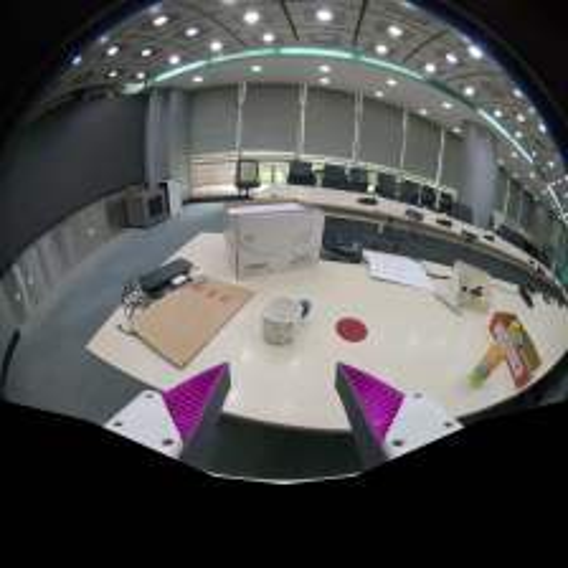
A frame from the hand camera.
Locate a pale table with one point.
(381,356)
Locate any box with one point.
(272,242)
